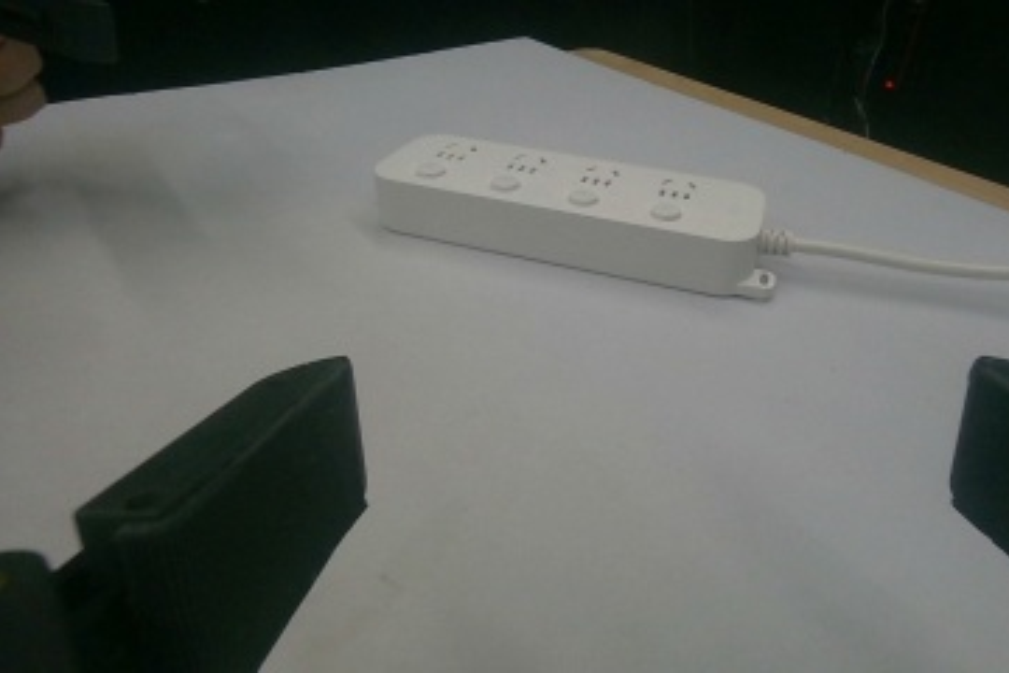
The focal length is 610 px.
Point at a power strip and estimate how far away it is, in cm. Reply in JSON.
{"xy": [570, 211], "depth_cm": 29.3}
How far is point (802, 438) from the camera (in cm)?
22.7
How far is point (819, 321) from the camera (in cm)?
28.8
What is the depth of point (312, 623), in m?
0.163
